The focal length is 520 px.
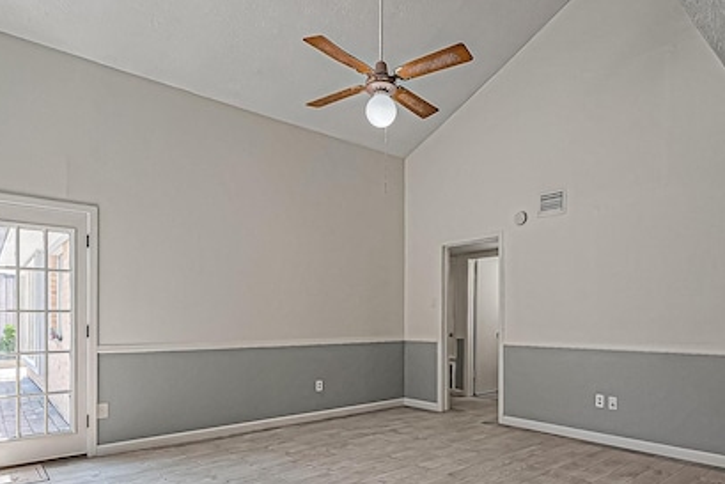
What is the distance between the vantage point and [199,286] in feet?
16.5

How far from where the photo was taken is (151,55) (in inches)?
184

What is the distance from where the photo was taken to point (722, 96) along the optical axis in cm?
416

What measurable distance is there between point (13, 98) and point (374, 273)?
395 cm

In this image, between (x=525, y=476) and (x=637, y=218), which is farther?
(x=637, y=218)

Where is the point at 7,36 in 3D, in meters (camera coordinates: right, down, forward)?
(-2.72, -1.56, 4.24)

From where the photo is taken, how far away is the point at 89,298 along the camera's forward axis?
4446 millimetres

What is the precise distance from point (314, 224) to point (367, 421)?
2313 mm

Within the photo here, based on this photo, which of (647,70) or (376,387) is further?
(376,387)

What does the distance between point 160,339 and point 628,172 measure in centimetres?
455

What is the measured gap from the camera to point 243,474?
389cm

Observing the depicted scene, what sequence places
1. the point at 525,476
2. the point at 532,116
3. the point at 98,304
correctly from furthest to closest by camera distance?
the point at 532,116, the point at 98,304, the point at 525,476

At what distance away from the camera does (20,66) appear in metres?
4.28

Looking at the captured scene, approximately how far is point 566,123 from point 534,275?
157 centimetres

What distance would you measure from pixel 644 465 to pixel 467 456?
1421mm

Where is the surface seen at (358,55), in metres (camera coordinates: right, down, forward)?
(-0.02, -1.77, 5.12)

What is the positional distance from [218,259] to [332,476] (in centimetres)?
238

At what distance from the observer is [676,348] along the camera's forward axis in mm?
4276

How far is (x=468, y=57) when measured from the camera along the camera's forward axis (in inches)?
116

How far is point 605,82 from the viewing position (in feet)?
16.2

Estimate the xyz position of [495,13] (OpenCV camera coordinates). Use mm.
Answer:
(1293, -2186, 5115)

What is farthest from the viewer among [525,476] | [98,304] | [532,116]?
[532,116]

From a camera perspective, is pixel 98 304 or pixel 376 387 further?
pixel 376 387
